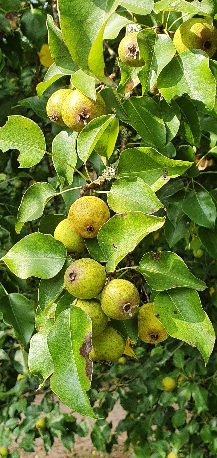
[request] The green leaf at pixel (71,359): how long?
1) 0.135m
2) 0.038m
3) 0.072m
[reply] 3
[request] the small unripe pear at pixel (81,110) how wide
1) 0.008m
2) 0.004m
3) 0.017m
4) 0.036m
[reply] 4
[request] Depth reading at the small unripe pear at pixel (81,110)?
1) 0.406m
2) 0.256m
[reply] 1
